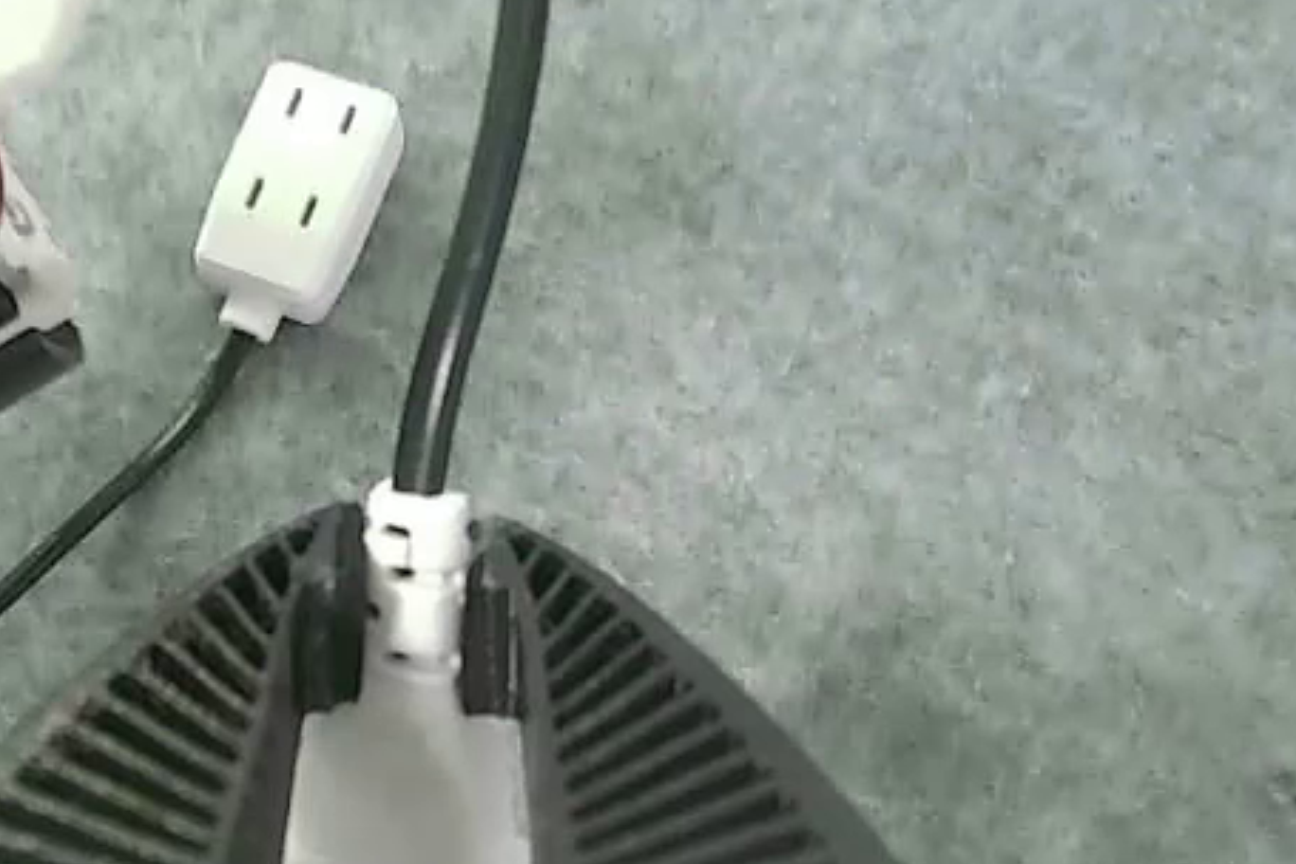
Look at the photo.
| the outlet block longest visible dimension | 6.0cm |
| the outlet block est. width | 3.4cm |
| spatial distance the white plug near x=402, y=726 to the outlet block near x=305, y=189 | 16.0cm |
